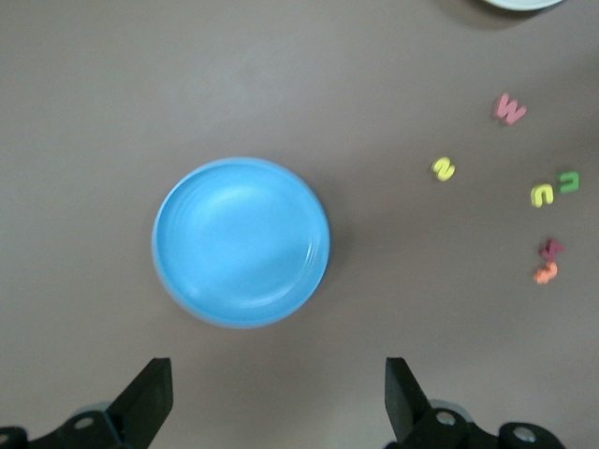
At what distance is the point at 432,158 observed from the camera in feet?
1.41

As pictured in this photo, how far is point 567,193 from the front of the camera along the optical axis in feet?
1.49

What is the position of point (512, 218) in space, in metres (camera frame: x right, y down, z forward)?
(0.266, -0.013, 0.456)

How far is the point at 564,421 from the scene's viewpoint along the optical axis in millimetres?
542

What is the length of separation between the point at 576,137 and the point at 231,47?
42.0 centimetres

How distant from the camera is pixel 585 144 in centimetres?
44.0

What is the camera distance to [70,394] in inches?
18.29

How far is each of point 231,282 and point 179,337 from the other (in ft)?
0.34

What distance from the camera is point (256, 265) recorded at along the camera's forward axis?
436mm

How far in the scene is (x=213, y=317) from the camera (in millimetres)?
430

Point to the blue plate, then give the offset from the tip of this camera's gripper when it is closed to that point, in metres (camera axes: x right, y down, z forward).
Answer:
(241, 241), offset (-0.062, -0.047, 0.264)

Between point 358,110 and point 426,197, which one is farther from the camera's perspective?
point 426,197

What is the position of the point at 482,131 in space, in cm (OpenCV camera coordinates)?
(21.3, -11.5, 42.6)

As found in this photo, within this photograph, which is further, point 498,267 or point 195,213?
point 498,267

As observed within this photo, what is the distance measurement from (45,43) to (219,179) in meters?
0.22

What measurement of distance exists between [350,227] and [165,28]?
0.972 ft

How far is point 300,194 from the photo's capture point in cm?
41.4

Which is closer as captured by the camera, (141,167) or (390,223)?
(141,167)
